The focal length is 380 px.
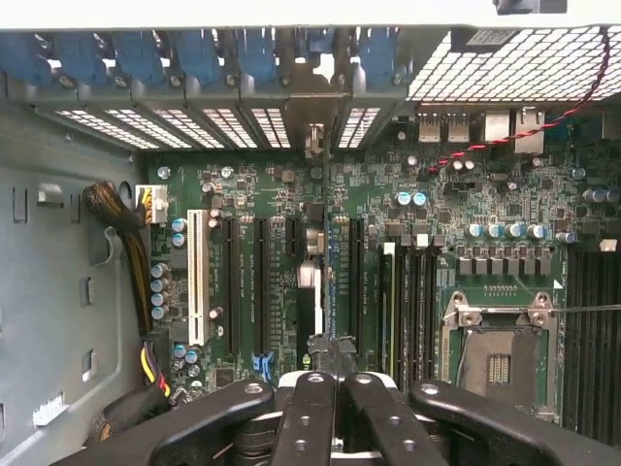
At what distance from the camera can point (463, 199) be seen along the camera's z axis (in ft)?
0.816

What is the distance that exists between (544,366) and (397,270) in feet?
0.395

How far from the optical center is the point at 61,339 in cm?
17.6

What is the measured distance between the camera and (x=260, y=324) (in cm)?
25.2

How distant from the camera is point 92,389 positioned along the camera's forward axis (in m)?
0.201

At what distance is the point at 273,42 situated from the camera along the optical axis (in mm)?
128

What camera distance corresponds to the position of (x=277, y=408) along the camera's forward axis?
96 millimetres

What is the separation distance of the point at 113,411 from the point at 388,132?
221 mm

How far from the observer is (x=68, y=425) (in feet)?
0.590

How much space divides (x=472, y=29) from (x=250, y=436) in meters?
0.121

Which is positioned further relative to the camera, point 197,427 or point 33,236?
point 33,236

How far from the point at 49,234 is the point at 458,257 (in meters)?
0.228

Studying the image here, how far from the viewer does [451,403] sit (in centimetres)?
9.4

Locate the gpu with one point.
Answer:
(309, 287)

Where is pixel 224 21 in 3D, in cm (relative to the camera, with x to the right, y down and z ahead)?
(-2.2, -5.6, 9.9)

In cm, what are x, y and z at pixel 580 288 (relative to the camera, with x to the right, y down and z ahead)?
(17.9, 3.4, 24.9)

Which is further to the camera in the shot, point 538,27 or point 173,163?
point 173,163

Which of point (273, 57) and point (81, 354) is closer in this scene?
point (273, 57)
